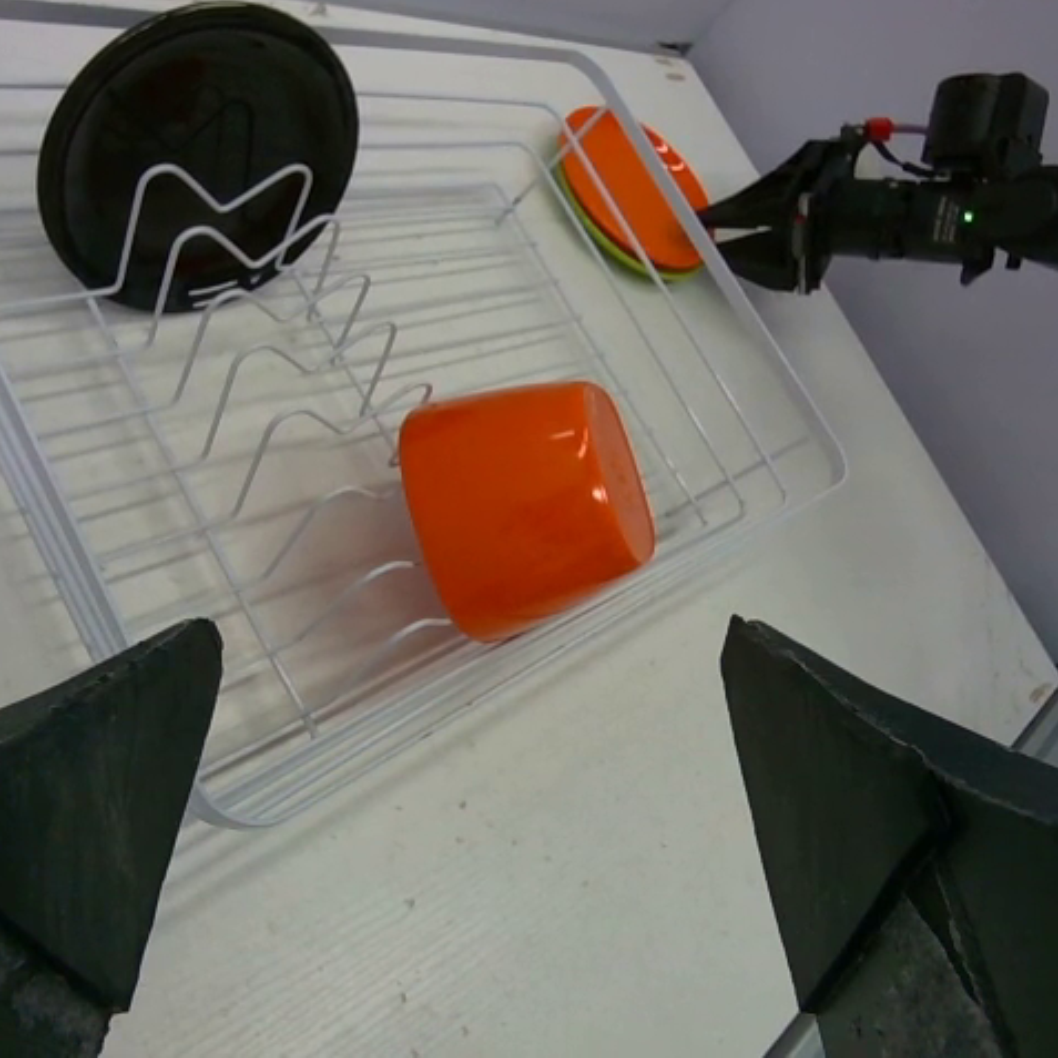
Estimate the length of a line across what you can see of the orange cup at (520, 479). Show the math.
Actual size ~ 9.5 cm
Endpoints: (494, 392), (560, 610)
Apparent size = sqrt((560 - 494)**2 + (610 - 392)**2) = 228 px
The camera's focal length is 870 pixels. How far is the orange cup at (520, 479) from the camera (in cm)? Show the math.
Depth = focal length * actual size / apparent size = 870 * 9.5 / 228 = 36.2 cm
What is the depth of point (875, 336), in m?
0.861
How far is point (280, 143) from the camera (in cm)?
38.7
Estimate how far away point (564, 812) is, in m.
0.436
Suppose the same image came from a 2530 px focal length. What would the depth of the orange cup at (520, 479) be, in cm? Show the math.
Depth = focal length * actual size / apparent size = 2530 * 9.5 / 228 = 105.4 cm
